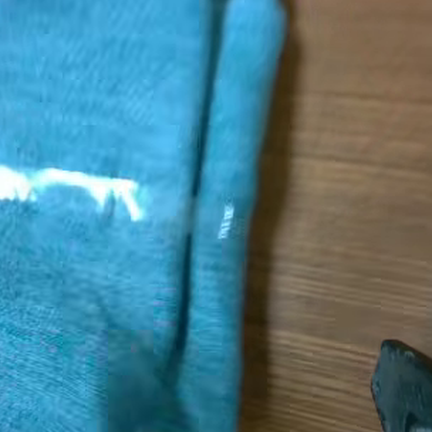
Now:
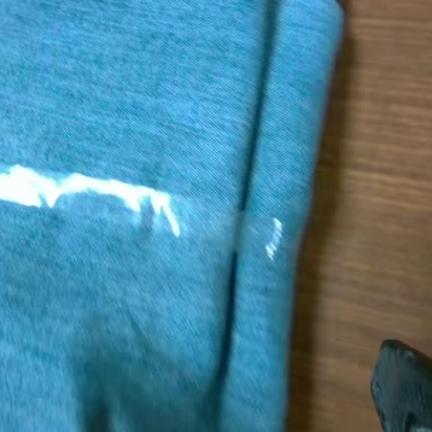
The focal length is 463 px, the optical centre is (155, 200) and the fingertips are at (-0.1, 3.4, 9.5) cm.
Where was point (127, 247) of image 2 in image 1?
[91, 232]
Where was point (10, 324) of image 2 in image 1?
out of view
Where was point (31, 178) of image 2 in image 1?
[6, 174]
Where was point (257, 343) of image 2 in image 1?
[211, 315]
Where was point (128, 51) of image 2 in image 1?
[89, 57]
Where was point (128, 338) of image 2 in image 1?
[93, 314]
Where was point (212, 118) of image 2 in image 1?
[164, 114]
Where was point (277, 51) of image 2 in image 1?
[224, 53]
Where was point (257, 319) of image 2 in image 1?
[210, 293]
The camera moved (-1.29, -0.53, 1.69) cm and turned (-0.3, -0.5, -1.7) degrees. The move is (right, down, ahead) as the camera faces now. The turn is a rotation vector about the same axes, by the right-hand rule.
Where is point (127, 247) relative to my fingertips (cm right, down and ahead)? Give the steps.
Match in image 1: (91, 232)
Lens distortion: small
With the camera's turn undone = (91, 232) rotated by (0.3, 0.5, 1.7) degrees = (94, 228)
Parallax in x = 94 - 127 = -33 px
Pixels from centre = 94 - 155 = -61 px
Depth = (focal length * move right - pixels from centre * move ahead) / parallax = (463 * (-1.29) - (-61) * 1.69) / (-33) = (-597.27 - (-103.09)) / (-33) = -494.18 / (-33) = 15.0 cm
Right of the camera = (x - centre x) * depth / focal length = (127 - 155) * 15.0 / 463 = -0.9 cm
Down from the camera = (y - centre y) * depth / focal length = (247 - 200) * 15.0 / 463 = 1.5 cm
Offset = (right, down, depth) - fingertips = (-0.9, 1.5, 15.0) - (-0.1, 3.4, 9.5) = (-0.8, -1.9, 5.5) cm
Is that point where the fingertips would close? no
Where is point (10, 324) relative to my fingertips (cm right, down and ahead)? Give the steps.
Match in image 1: out of view, so can't triangulate
Estimated depth: about 15.4 cm
Right of the camera = (x - centre x) * depth / focal length = (10 - 155) * 15.4 / 463 = -4.8 cm
Down from the camera = (y - centre y) * depth / focal length = (324 - 200) * 15.4 / 463 = 4.1 cm
Offset = (right, down, depth) - fingertips = (-4.8, 4.1, 15.4) - (-0.1, 3.4, 9.5) = (-4.7, 0.7, 5.9) cm
Is that point where the fingertips would close? no
